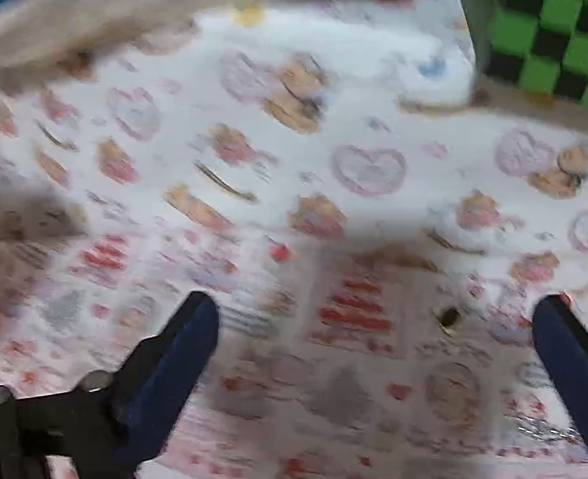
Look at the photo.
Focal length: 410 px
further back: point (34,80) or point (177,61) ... Point (34,80)
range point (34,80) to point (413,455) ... 30.6cm
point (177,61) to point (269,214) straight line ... 9.9cm
